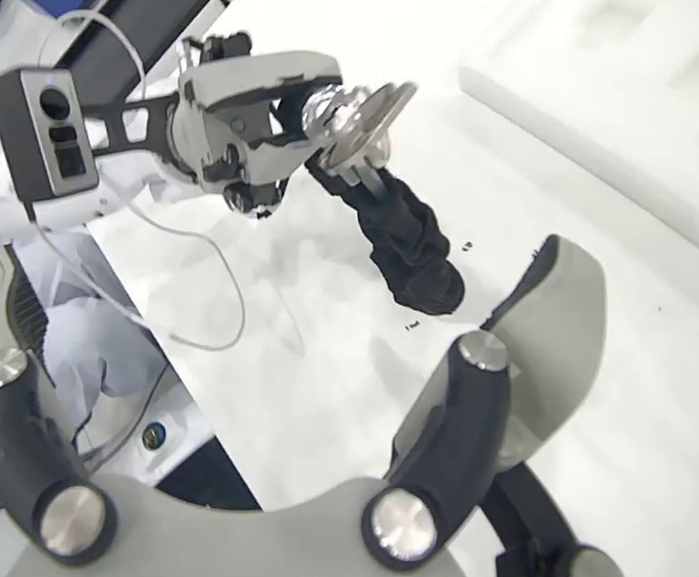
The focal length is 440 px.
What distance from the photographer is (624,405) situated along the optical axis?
0.357m

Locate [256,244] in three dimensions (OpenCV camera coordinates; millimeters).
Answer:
(-104, -47, 476)

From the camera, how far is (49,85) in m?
0.184

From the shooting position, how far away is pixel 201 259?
494 millimetres

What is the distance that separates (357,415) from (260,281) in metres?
0.164

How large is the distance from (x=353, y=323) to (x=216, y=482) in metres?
0.478

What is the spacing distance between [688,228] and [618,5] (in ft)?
0.644

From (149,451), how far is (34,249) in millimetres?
430

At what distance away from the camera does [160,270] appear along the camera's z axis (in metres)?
0.510

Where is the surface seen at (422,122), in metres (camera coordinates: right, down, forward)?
(0.073, -0.167, 0.444)

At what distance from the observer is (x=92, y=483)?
0.060 metres

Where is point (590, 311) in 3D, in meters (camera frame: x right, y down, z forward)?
(0.044, 0.004, 0.092)

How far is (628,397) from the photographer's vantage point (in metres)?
0.357

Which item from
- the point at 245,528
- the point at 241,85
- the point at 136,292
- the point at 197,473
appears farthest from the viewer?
the point at 197,473

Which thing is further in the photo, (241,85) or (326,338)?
(326,338)

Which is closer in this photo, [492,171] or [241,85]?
[241,85]

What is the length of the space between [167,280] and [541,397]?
48.8 cm

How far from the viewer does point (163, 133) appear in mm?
269

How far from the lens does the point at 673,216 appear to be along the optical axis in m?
0.348

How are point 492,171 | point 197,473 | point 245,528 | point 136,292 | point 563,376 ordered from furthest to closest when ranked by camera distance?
point 197,473, point 136,292, point 492,171, point 563,376, point 245,528

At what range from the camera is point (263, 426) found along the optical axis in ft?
1.418

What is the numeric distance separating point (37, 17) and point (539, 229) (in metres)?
2.999

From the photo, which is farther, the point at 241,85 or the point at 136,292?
the point at 136,292
